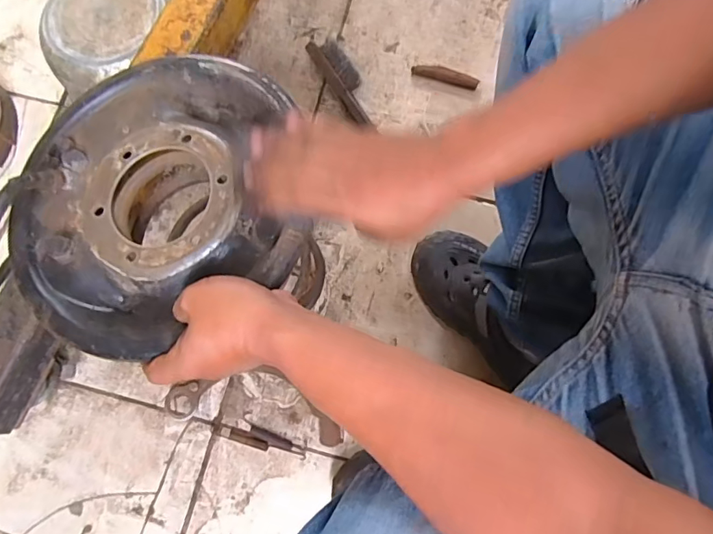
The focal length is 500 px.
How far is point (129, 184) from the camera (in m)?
0.389
